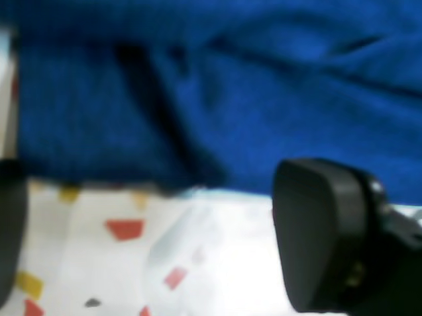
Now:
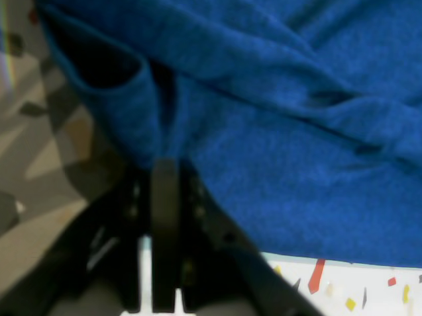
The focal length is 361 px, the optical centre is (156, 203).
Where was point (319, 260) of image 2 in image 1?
hidden
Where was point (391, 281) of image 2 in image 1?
out of view
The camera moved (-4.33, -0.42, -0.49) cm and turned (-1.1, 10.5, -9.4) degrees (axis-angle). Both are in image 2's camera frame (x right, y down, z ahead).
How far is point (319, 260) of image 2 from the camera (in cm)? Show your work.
In image 1: hidden, so can't triangulate
Estimated depth ≈ 18.8 cm
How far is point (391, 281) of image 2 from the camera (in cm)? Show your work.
In image 1: out of view, so can't triangulate
Estimated depth ≈ 22.7 cm
